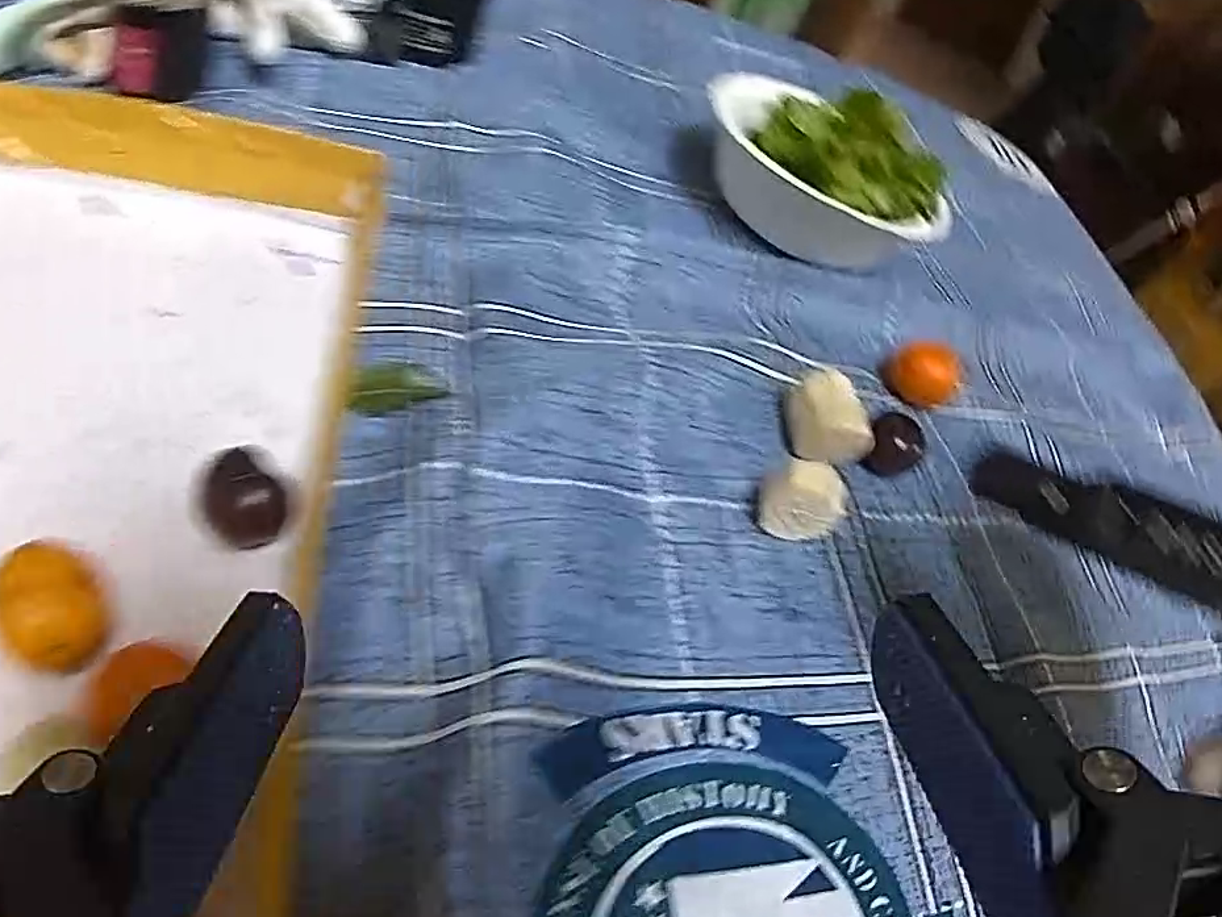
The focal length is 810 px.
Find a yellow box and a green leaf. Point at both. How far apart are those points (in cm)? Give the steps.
Yellow box: pixel (134, 124), depth ~ 27.2 cm
Green leaf: pixel (397, 390), depth ~ 26.7 cm
Offset across the image ~ 15.5 cm
Depth offset = 27.2 - 26.7 = 0.5 cm
Straight-line distance = sqrt(offset across the image**2 + depth offset**2) = sqrt(15.5**2 + 0.5**2) = 15.5 cm
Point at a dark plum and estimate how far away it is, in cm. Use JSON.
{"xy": [246, 495], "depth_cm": 20.1}
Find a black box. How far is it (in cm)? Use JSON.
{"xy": [437, 15], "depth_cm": 43.1}
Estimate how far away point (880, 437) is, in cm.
31.2
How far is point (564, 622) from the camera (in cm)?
22.5
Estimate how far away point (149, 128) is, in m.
0.27
